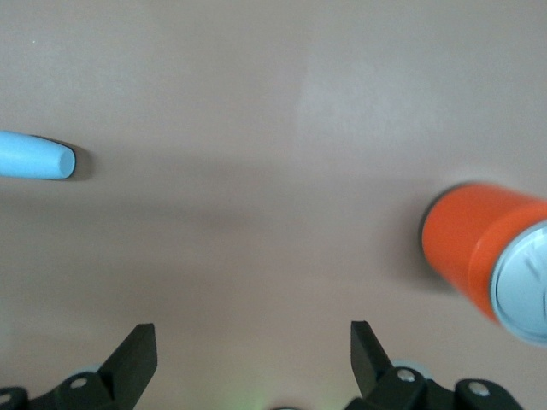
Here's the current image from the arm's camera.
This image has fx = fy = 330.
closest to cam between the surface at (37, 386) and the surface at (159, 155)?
surface at (159, 155)
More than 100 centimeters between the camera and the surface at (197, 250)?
no
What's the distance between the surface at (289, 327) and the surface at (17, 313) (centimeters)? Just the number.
56.2
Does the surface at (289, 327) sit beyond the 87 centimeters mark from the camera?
no
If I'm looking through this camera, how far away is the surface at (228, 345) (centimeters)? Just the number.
67.1
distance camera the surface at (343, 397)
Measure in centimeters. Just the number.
68.5
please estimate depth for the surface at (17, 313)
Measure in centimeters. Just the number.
67.9
